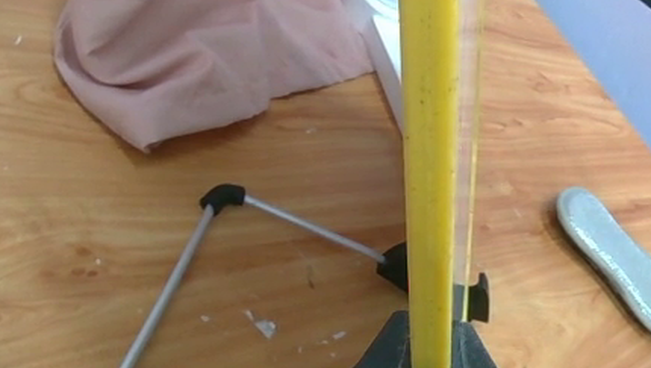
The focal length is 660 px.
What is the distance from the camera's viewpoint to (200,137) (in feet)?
1.258

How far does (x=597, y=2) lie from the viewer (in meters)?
0.883

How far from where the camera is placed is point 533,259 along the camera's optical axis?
474mm

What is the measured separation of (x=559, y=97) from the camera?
0.709m

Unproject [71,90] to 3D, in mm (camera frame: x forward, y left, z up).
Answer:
(354, 123, 45)

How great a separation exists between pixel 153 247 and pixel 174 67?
110 mm

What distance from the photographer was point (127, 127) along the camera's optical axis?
34.8 cm

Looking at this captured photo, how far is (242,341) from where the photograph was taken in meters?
0.307

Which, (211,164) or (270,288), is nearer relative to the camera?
(270,288)

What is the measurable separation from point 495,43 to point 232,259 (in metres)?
0.481

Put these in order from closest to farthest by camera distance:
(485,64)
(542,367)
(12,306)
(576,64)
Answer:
(12,306), (542,367), (485,64), (576,64)

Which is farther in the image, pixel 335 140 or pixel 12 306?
pixel 335 140

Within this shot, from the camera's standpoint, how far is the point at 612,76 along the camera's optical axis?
34.14 inches

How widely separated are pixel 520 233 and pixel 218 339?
10.72 inches

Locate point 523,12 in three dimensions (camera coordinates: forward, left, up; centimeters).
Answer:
(82.6, -25.2, 21.8)

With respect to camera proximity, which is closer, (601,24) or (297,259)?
(297,259)

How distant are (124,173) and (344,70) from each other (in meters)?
0.204

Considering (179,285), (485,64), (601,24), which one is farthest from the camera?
(601,24)

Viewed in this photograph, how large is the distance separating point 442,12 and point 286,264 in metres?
0.292

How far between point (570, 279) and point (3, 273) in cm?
37.4

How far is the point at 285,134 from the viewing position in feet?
1.384

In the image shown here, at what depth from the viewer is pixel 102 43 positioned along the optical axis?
0.367 metres

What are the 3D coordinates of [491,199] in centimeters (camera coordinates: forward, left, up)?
(49.7, -12.9, -1.1)
